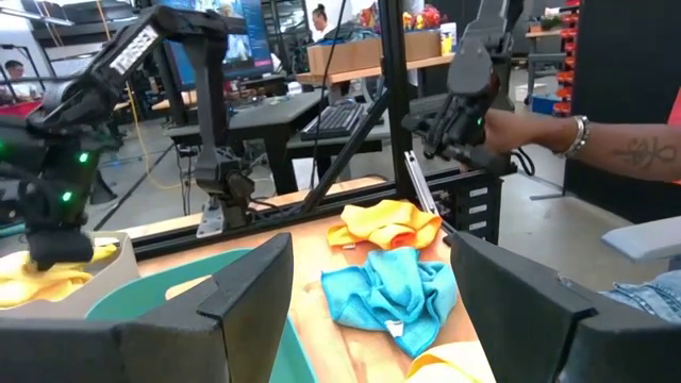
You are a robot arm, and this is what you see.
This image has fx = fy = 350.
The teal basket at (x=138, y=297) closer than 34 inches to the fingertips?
yes

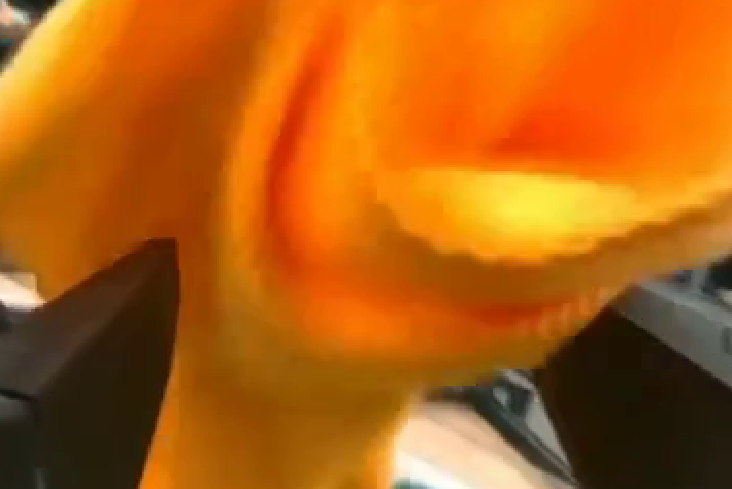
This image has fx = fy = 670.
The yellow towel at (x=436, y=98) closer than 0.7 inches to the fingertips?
no

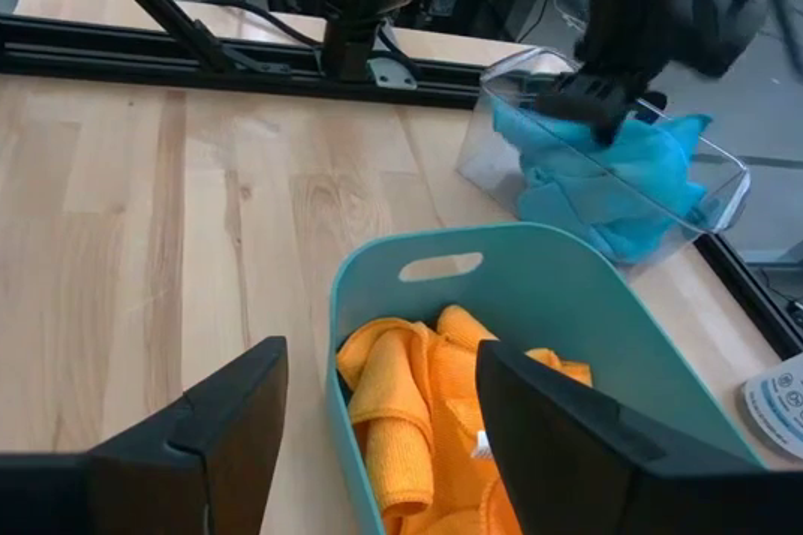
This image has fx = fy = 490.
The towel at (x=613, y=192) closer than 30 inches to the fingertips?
yes

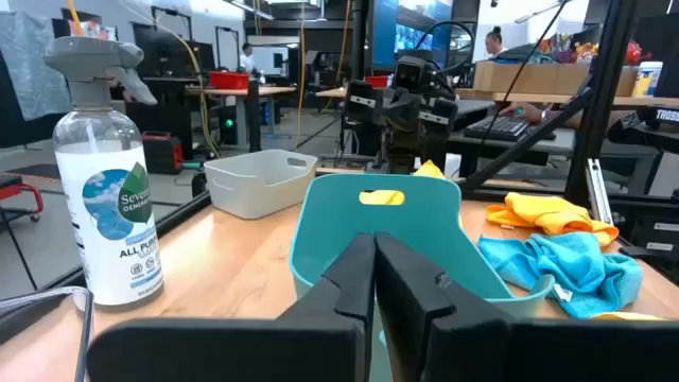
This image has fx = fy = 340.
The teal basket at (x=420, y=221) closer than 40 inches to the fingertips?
yes

